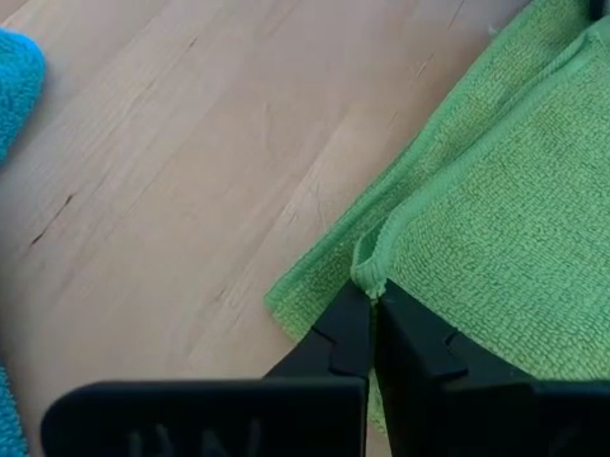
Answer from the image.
[INFO] pixel 553,53 camera distance: 16.2 centimeters
[INFO] pixel 203,32 to pixel 379,428 depth separation: 6.0 centimeters
[INFO] distance camera to pixel 390,130: 16.3 centimeters
[INFO] pixel 160,328 z distance from camera: 13.3 centimeters
[INFO] pixel 74,142 depth: 15.5 centimeters
[INFO] camera-to-pixel 61,211 distance: 14.5 centimeters
[INFO] 3D distance between pixel 379,428 and pixel 203,32: 16.5 centimeters
